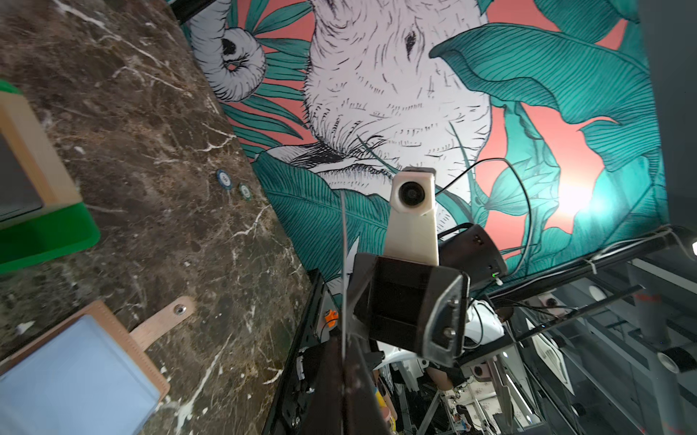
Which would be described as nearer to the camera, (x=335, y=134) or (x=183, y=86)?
(x=183, y=86)

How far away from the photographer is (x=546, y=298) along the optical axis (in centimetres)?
68.1

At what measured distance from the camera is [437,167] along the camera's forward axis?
0.65m

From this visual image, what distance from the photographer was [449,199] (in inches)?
26.33

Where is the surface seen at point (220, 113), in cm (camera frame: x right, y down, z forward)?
(-27.9, -20.9, 56.4)

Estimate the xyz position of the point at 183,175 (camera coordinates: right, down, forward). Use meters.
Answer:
(-0.244, -0.049, 0.376)

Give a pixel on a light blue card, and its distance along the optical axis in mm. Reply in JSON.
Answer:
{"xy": [68, 376], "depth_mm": 177}

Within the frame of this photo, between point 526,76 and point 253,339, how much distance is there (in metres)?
0.78

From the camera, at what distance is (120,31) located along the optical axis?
37.0 centimetres

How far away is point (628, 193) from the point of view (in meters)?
0.62

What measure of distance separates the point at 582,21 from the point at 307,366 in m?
0.89

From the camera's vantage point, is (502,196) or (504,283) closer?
(502,196)

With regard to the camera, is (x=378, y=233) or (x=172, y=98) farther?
(x=378, y=233)

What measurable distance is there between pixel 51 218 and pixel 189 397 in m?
0.20

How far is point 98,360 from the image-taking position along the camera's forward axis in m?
0.20

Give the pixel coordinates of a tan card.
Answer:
[33,151]

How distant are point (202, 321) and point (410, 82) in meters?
0.63

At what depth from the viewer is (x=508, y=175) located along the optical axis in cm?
63.9

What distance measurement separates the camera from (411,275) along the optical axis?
207 millimetres
